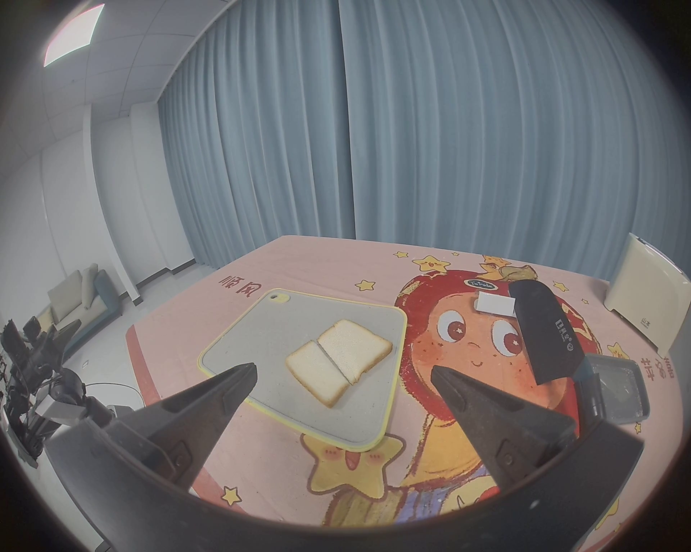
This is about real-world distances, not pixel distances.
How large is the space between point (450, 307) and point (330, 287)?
20.9 cm

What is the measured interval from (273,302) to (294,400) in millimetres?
186

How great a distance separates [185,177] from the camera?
1734mm

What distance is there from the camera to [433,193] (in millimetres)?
801

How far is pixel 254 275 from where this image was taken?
416mm

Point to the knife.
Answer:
[547, 330]

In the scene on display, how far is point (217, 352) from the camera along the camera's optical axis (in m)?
0.22

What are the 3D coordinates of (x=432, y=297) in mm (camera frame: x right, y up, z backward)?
(145, -35, -292)

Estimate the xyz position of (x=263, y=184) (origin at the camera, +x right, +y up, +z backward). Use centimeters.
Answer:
(-62.7, 70.3, -127.6)

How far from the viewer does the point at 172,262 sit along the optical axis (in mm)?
2361

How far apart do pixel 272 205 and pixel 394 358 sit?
1.41 metres

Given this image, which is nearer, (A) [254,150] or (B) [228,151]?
(A) [254,150]

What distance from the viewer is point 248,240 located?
1.68m

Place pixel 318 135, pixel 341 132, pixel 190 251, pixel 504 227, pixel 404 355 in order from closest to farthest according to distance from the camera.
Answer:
pixel 404 355 → pixel 504 227 → pixel 341 132 → pixel 318 135 → pixel 190 251

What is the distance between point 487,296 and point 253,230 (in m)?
1.76

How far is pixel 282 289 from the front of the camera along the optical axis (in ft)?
1.13

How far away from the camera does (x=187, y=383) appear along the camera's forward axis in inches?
6.93

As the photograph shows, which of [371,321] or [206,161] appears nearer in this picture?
[371,321]
